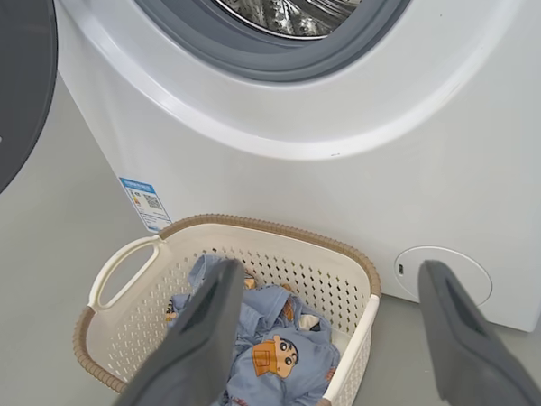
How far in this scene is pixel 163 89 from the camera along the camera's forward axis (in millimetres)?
496

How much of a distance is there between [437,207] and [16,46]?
411 millimetres

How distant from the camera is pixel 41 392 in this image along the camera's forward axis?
563 mm

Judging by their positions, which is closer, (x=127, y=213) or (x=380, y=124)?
(x=380, y=124)

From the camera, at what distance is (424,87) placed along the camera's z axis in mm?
342

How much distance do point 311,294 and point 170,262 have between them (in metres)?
0.168

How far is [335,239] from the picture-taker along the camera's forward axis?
502mm

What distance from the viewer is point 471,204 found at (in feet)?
1.232

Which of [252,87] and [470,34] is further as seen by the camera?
[252,87]

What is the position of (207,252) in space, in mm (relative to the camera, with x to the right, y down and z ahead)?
(-76, 60, 560)

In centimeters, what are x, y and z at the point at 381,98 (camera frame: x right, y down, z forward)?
(9.3, -8.8, 37.1)

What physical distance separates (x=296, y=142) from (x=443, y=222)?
0.537ft

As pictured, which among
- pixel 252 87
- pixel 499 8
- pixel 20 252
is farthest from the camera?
pixel 20 252

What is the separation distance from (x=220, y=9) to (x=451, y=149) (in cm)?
27.8

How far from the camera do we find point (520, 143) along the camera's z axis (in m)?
0.316

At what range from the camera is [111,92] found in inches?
20.62

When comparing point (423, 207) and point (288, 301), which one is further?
point (288, 301)

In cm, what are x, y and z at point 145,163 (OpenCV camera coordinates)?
(-15.9, -5.1, 59.1)

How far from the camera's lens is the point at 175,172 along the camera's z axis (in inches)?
22.42

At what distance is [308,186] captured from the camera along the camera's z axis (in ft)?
1.528

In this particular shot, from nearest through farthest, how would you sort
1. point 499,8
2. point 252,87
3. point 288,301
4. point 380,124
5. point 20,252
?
1. point 499,8
2. point 380,124
3. point 252,87
4. point 288,301
5. point 20,252

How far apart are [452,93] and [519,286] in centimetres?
21.4

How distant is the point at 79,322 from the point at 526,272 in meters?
0.426
